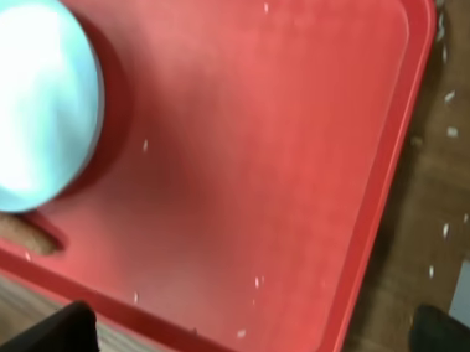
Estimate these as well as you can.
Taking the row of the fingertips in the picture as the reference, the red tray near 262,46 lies above it.
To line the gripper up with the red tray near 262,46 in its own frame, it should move 0.6 centimetres to the right and 3.6 centimetres up.
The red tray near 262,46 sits 22.7 centimetres from the gripper's fingertips.
